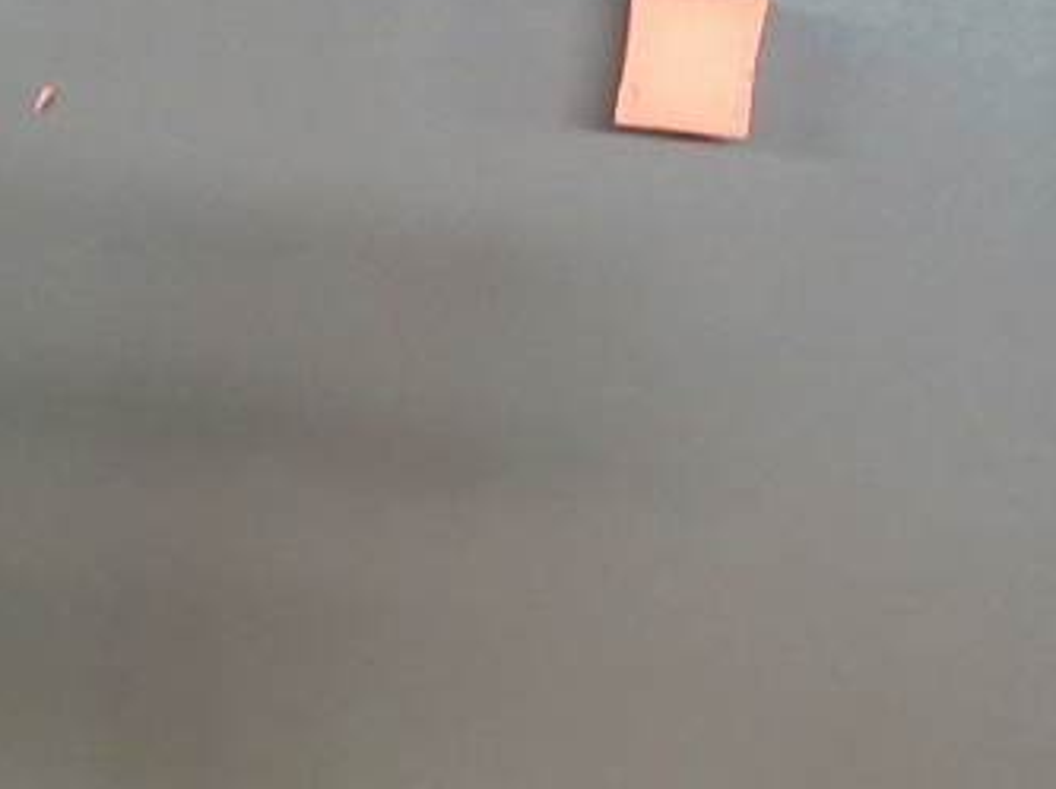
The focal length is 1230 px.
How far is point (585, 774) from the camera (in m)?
0.715
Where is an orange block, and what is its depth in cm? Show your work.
Location: (696, 33)
Endpoints: (627, 48), (753, 66)
Size in the image = √((753 - 627)² + (66 - 48)²) = 127 px
True size ≈ 5.8 cm
Depth = focal length · true size / size in the image = 1230 · 5.8 / 127 = 56.2 cm
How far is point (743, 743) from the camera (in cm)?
70.0
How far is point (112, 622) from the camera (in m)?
0.710
